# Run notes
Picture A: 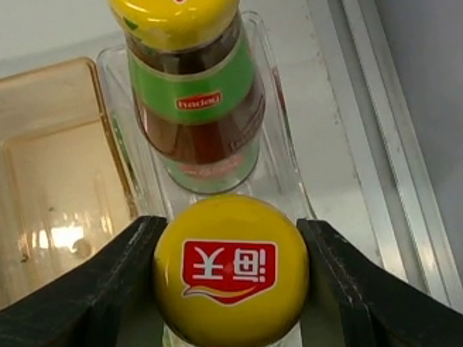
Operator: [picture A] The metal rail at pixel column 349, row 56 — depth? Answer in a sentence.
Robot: Looking through the camera, the metal rail at pixel column 349, row 56 is about 13.6 inches away.
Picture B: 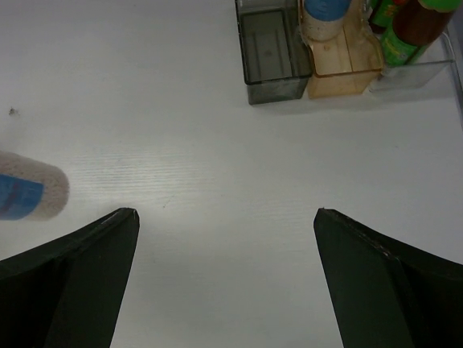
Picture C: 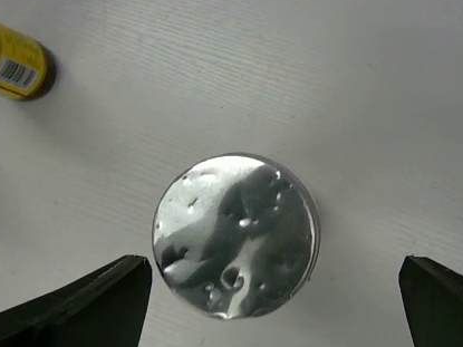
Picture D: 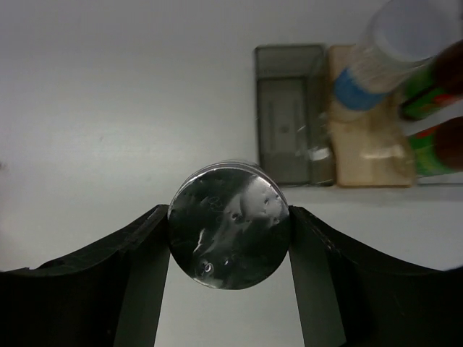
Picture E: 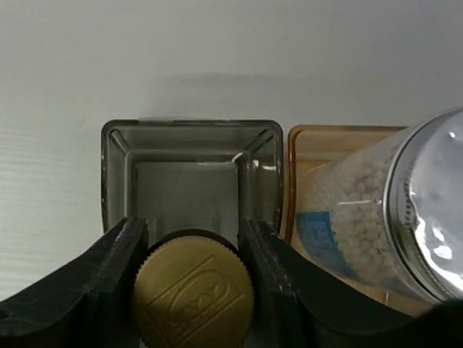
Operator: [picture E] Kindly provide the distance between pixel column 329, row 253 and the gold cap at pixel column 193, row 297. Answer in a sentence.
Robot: Going straight from pixel column 329, row 253 to the gold cap at pixel column 193, row 297 covers 4.0 inches.
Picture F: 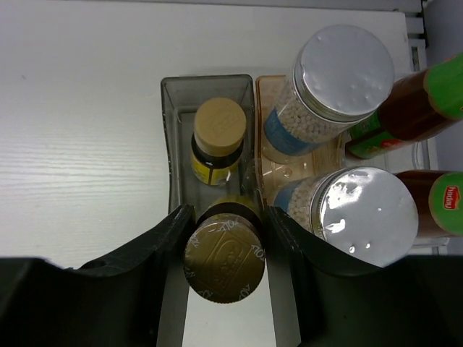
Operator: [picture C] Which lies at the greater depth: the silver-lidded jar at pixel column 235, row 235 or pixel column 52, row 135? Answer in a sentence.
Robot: Of the silver-lidded jar at pixel column 235, row 235 and pixel column 52, row 135, the one with the larger depth is pixel column 52, row 135.
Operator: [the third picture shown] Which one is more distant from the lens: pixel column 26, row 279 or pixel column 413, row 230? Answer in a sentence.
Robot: Between pixel column 413, row 230 and pixel column 26, row 279, the one that lies farther from the camera is pixel column 26, row 279.
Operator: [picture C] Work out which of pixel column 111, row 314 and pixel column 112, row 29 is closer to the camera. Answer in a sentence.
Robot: Between pixel column 111, row 314 and pixel column 112, row 29, the lens is nearest to pixel column 111, row 314.
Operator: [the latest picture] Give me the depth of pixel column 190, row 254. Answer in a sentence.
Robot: Pixel column 190, row 254 appears at a camera distance of 3.3 inches.
